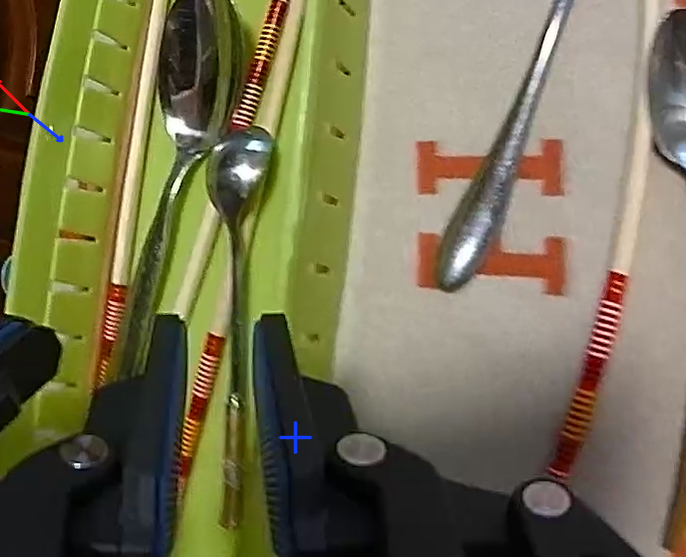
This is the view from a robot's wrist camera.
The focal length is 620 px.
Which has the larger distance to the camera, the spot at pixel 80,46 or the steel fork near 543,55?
That's the spot at pixel 80,46.
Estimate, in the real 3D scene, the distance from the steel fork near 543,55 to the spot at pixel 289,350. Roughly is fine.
About 12 centimeters apart.
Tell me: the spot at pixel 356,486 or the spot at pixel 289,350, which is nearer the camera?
The spot at pixel 356,486 is the nearer one.
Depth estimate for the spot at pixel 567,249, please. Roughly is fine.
Maybe 17 centimeters.
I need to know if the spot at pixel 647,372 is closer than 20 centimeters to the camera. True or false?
true
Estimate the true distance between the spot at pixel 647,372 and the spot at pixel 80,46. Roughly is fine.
Approximately 23 centimeters.
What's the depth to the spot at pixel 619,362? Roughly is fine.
Around 16 centimeters.
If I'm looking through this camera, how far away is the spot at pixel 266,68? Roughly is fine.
About 21 centimeters from the camera.
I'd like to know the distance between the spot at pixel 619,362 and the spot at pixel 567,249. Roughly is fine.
Roughly 4 centimeters in a straight line.
